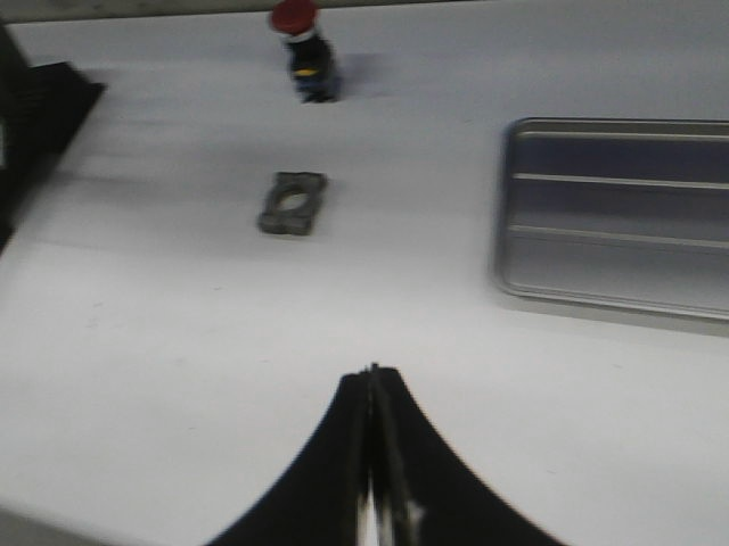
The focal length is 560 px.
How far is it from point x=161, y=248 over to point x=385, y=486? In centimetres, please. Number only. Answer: 37.8
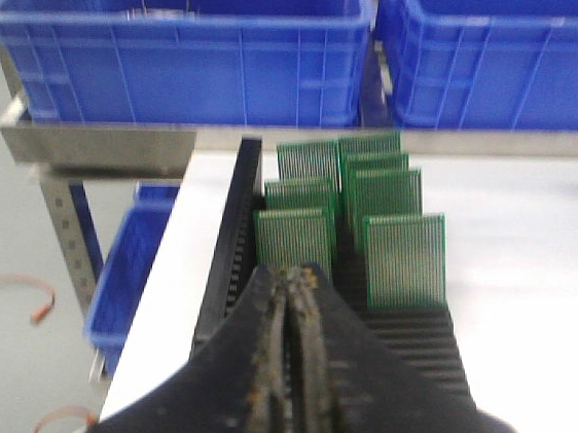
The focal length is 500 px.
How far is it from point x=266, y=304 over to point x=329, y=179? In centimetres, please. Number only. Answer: 34.0
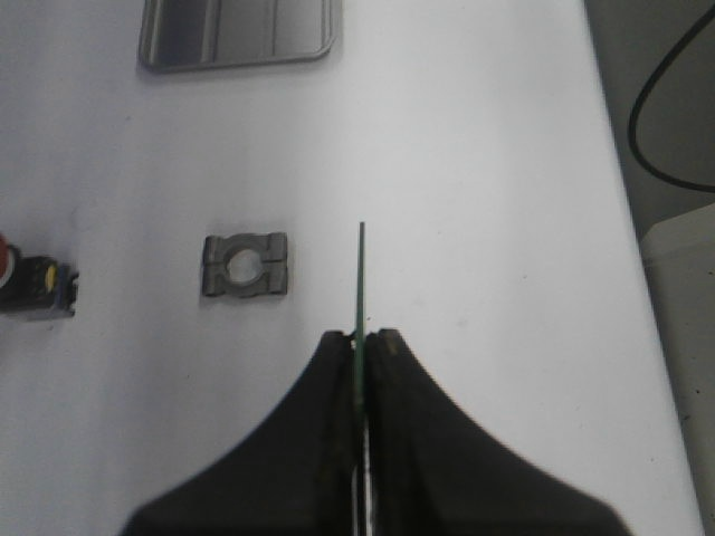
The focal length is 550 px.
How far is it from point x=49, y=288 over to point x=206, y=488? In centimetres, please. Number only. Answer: 30.6
